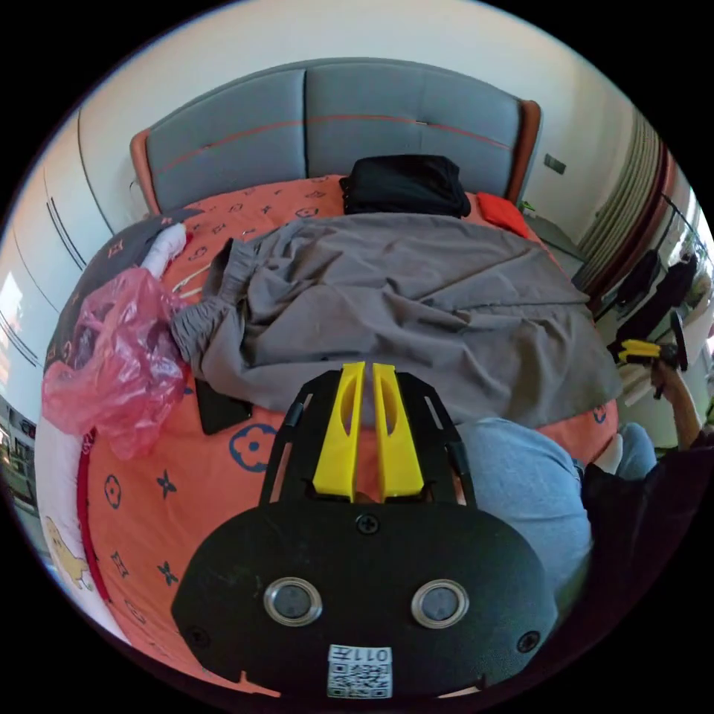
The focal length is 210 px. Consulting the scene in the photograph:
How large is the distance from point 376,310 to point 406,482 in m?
0.282

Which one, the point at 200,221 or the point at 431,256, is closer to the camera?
the point at 431,256

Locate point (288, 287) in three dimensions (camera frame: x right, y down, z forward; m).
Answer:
(-0.127, -0.136, 0.348)

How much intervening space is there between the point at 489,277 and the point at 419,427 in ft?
1.631

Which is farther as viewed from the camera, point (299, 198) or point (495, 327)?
point (299, 198)

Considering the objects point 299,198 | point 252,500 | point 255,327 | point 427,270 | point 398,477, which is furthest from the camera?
point 299,198

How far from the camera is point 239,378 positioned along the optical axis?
26.0 centimetres

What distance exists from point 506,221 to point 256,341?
3.000 feet

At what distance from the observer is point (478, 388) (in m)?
0.298

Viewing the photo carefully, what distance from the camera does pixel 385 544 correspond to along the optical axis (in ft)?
0.135

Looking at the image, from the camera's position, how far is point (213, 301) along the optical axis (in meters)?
0.311

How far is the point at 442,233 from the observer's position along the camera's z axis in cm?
48.2

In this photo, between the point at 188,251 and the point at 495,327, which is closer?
the point at 495,327

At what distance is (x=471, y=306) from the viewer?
381mm

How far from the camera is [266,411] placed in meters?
0.283

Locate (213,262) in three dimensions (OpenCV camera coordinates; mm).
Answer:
(-323, -221, 361)

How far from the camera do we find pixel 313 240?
1.356 feet

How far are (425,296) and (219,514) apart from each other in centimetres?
50.8

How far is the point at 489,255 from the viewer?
1.555 feet

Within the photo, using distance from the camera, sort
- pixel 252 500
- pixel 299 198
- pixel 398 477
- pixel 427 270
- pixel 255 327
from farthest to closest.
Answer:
pixel 299 198, pixel 427 270, pixel 255 327, pixel 252 500, pixel 398 477

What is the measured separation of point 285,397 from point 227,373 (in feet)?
0.311

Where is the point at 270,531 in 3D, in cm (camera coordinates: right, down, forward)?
(-2.4, 4.6, 4.3)

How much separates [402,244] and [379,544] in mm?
556
